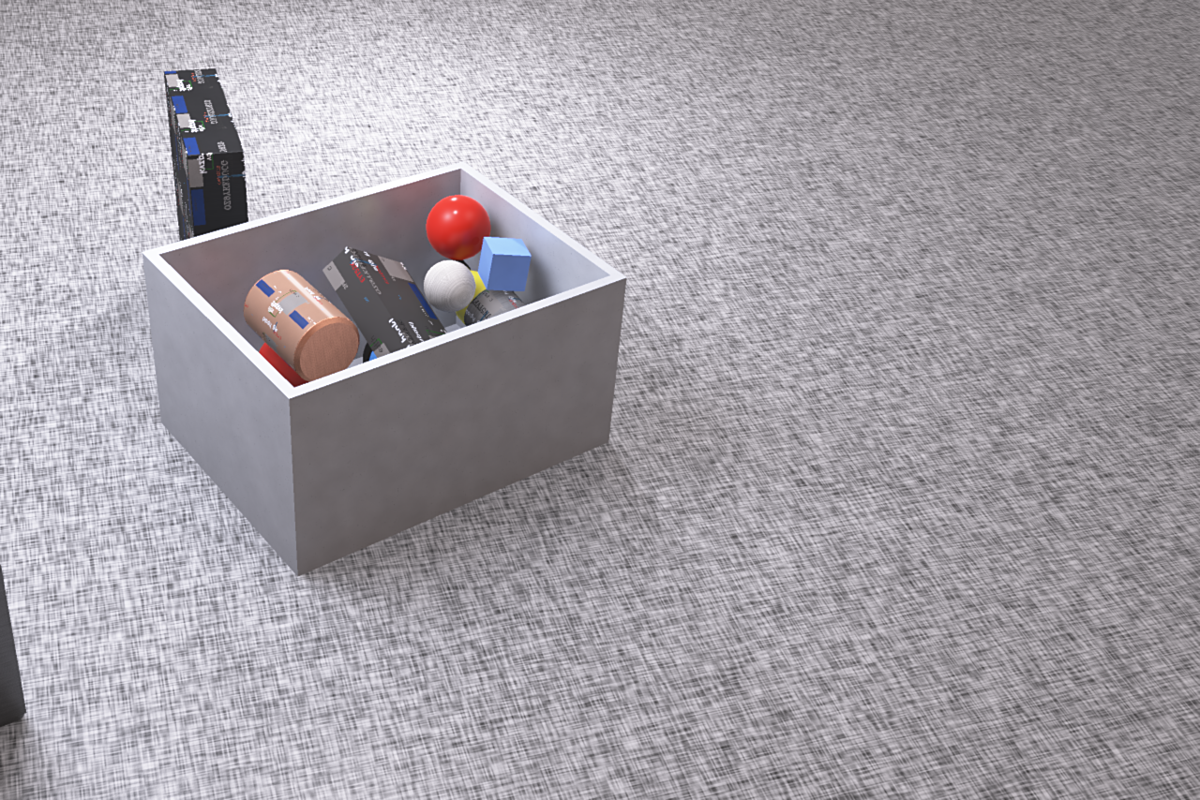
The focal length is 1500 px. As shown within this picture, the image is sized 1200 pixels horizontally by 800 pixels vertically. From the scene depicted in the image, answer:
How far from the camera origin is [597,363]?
1621 mm

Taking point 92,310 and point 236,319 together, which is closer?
point 236,319

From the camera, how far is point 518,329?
1.511m

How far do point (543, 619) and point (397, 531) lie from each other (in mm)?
192

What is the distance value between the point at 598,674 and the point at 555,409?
0.322m

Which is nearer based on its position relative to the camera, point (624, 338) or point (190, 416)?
point (190, 416)

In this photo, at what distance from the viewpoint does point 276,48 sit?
2.495 metres

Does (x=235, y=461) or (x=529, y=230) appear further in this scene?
(x=529, y=230)

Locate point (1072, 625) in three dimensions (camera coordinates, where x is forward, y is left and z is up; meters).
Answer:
(1.525, -0.481, -0.229)

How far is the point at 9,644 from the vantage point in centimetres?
124.4

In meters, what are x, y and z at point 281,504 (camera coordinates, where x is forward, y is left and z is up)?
(1.459, 0.310, -0.102)

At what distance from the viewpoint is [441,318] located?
1848mm

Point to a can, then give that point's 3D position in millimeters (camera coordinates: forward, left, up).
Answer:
(301, 325), at (1458, 290, 72)

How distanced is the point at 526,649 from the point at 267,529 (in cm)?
29.6

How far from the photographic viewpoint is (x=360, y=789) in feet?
4.219

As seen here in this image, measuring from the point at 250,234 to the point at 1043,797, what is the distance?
971mm

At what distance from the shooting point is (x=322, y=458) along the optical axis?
1.426 metres

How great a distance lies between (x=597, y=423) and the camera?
1.676 meters
